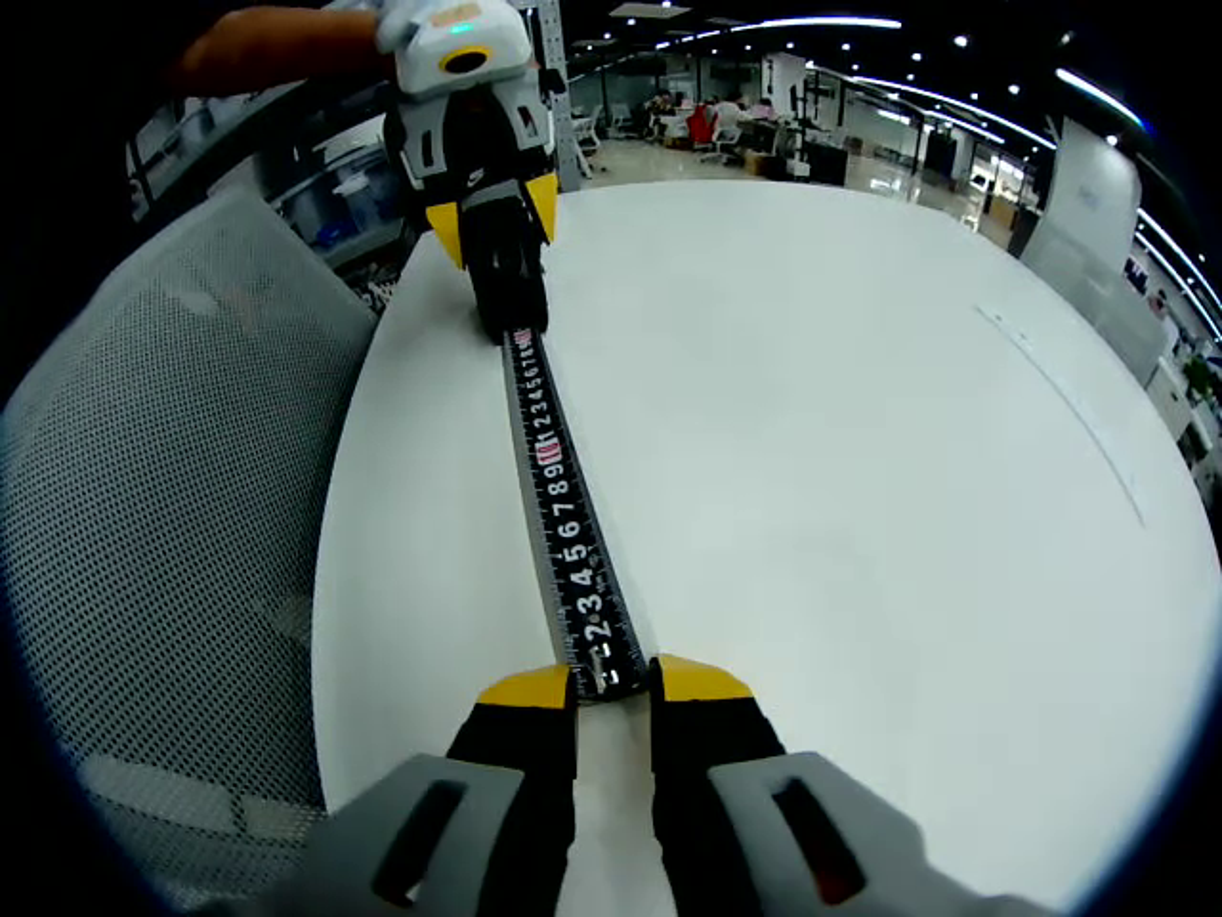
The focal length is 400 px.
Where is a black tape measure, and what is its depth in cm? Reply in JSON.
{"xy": [592, 625], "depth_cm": 12.2}
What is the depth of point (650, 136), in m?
4.327
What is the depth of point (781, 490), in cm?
16.3
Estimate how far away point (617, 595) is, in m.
0.131
